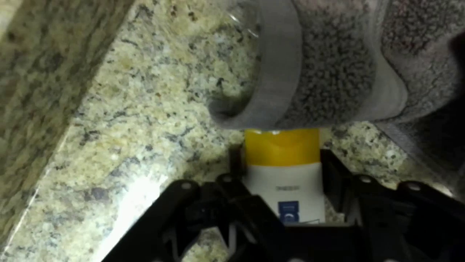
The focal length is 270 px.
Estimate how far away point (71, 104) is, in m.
0.148
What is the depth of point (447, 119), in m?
0.169
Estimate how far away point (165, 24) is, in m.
0.166
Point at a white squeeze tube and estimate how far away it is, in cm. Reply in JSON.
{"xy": [283, 178], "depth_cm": 13.9}
